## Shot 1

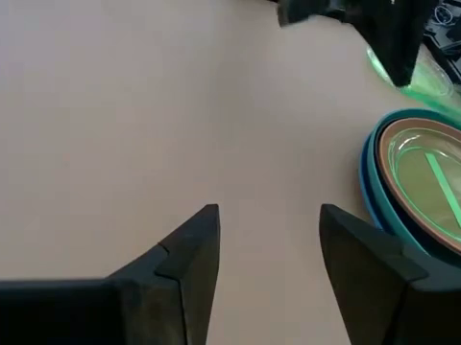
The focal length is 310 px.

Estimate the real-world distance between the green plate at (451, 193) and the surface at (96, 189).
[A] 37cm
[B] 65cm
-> [A]
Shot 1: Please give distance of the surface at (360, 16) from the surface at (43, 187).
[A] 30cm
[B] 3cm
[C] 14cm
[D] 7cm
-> [A]
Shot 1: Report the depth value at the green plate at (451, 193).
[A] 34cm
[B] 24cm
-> [A]
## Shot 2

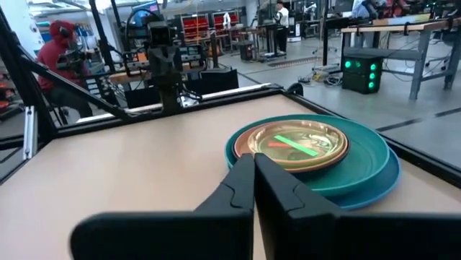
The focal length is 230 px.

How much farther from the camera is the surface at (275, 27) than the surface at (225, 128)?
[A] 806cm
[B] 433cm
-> [B]
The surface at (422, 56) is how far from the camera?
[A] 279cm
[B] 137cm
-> [A]
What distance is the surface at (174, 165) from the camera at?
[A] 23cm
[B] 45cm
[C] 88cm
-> [B]
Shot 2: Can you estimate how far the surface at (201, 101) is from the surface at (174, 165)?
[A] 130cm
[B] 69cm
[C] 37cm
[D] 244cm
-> [C]
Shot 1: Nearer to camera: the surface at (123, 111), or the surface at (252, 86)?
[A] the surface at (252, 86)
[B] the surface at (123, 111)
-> [B]
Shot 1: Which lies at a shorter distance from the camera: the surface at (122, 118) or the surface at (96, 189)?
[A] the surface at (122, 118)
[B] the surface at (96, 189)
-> [B]
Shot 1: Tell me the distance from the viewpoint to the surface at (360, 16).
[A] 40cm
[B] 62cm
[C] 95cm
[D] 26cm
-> [D]
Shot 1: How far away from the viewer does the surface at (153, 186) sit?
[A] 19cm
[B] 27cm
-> [B]
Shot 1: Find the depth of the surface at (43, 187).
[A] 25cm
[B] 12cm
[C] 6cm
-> [A]
